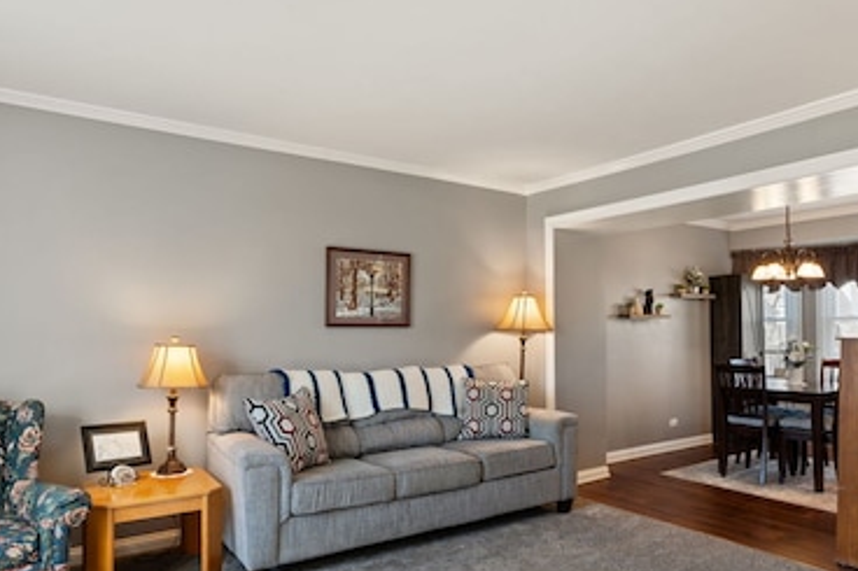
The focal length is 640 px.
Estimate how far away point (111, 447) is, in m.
3.364
